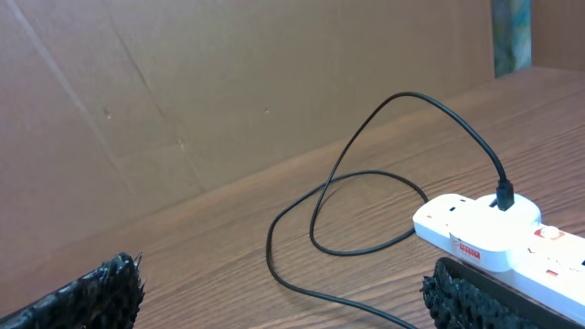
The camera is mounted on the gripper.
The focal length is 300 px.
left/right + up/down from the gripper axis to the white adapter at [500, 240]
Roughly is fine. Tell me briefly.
Shift 16 centimetres right and 8 centimetres down.

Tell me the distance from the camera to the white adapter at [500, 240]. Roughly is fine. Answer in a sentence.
The white adapter at [500, 240] appears at a camera distance of 23 centimetres.

